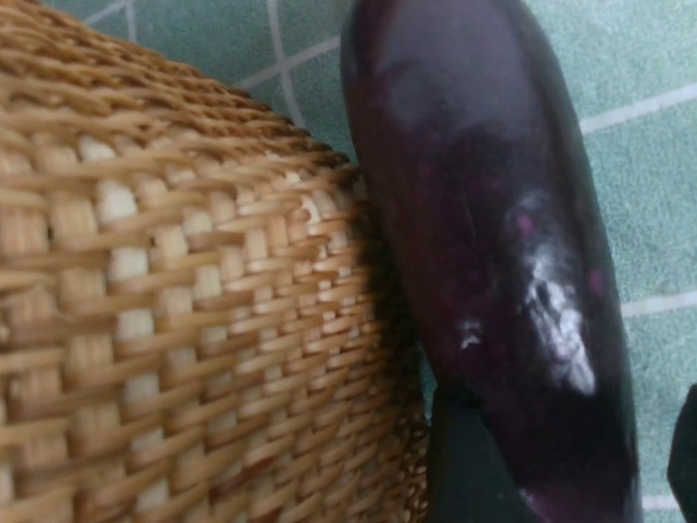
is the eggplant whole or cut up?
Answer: looks whole, no cuts visible
How far back from the lens is point (345, 400) (cm)? Tell me briefly.
Answer: Point (345, 400) sits about 12.1 cm away.
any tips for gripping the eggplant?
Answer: grip gently around the middle, skin is smooth and bruises easily
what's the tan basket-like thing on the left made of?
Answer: woven wicker or rattan
